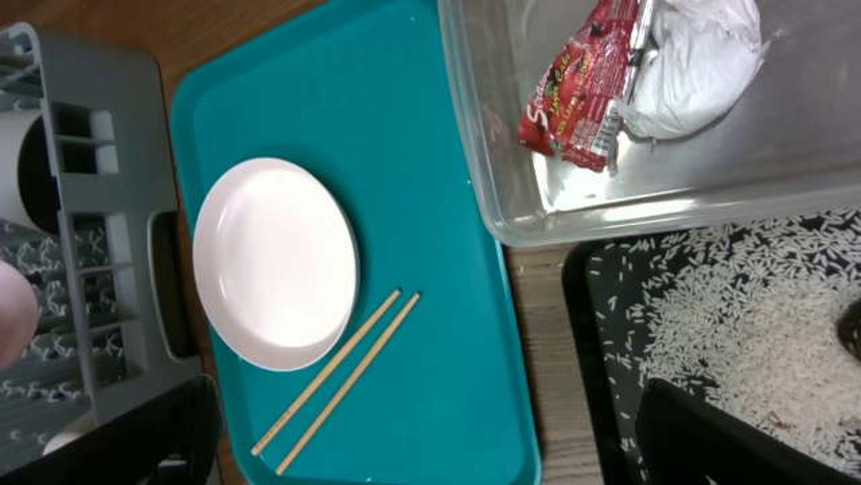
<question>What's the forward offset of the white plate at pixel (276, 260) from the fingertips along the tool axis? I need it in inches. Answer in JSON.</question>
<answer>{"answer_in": 11.3}</answer>
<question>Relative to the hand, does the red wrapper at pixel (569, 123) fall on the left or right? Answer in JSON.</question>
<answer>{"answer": "right"}</answer>
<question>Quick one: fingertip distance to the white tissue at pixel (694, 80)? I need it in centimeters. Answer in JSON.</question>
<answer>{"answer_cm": 22.5}</answer>
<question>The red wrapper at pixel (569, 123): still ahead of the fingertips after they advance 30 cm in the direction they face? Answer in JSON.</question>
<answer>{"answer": false}</answer>
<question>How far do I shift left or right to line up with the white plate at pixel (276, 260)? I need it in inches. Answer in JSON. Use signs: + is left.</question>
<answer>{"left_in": 5.6}</answer>
